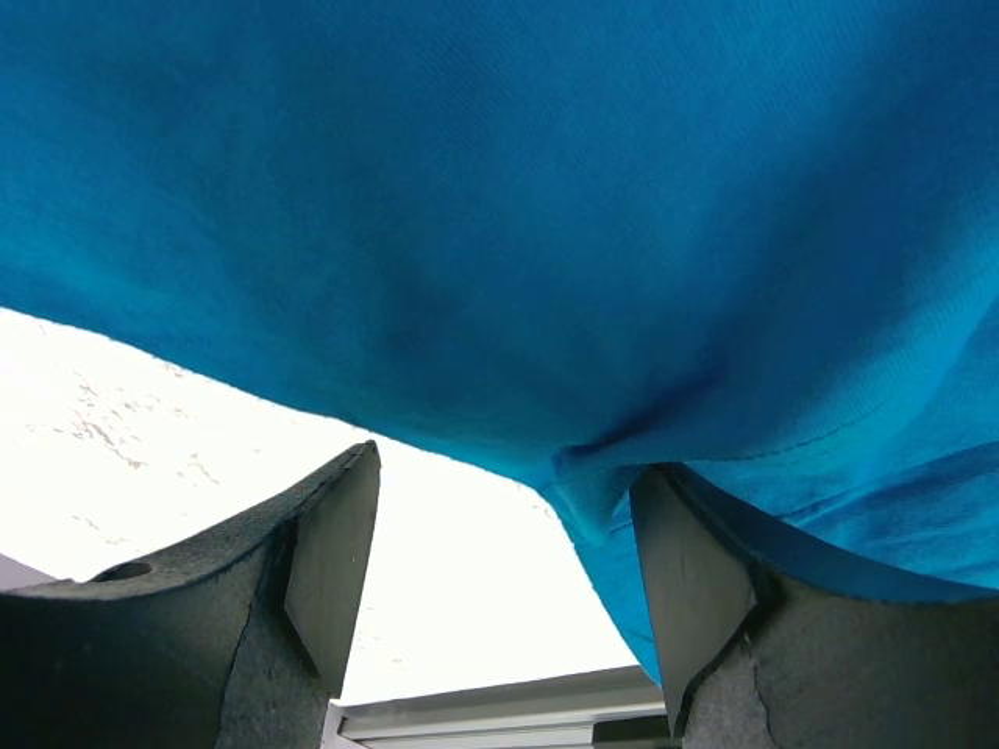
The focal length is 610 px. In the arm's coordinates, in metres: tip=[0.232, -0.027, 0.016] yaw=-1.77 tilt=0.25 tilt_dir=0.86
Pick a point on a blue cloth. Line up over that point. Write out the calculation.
Blue cloth: pixel (564, 245)
Spot straight below the gripper: (501, 453)
Error right in the picture: about 0.012 m
Error up in the picture: about 0.057 m
Picture right, in the arm's axes = (cos(yaw), sin(yaw)) = (cos(-1.77), sin(-1.77)) = (-0.198, -0.980)
Picture up, in the arm's axes = (-sin(yaw), cos(yaw)) = (0.980, -0.198)
Move = error right * picture right + error up * picture up = 0.012 * (-0.198, -0.980) + 0.057 * (0.980, -0.198) = (0.053, -0.023) m
Target = tip + move = (0.232, -0.027) + (0.053, -0.023) = (0.285, -0.050) m
Distance to move = sqrt(0.053^2 + (-0.023)^2) = 0.058 m
Lined up before the move (within 0.02 m)? 0.058 >= 0.02, so no
